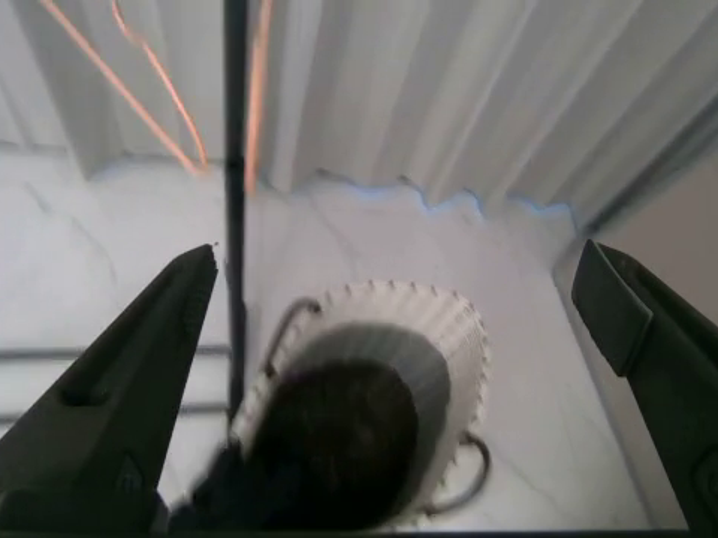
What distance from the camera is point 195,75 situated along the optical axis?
3.900 feet

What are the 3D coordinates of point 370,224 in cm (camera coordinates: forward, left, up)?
(148.5, -3.2, 13.4)

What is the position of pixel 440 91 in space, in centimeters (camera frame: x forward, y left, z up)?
(125.8, -21.1, 46.1)

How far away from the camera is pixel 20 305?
112.2 cm

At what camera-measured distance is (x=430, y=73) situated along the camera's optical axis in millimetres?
1207

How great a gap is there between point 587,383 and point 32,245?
1527 millimetres

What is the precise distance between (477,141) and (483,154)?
0.215 ft

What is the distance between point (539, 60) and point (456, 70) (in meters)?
0.195

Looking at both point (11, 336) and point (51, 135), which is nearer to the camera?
point (11, 336)

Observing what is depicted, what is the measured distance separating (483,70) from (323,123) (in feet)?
1.408

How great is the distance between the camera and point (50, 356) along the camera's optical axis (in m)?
1.073

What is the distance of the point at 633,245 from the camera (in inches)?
51.12

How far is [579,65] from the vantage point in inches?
45.57

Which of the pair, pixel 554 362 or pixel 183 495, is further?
pixel 554 362

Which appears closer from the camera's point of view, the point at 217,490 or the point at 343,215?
the point at 217,490

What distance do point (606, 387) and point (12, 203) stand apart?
65.46 inches

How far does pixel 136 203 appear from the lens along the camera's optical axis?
4.360 ft

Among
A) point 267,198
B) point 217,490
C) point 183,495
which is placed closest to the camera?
point 217,490

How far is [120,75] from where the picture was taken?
1164 mm

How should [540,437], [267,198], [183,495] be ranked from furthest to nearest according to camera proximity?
1. [267,198]
2. [540,437]
3. [183,495]

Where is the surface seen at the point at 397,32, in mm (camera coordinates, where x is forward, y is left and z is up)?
(1090, -85, 535)

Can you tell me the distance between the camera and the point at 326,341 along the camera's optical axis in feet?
3.090

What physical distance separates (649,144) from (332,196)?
0.953 metres
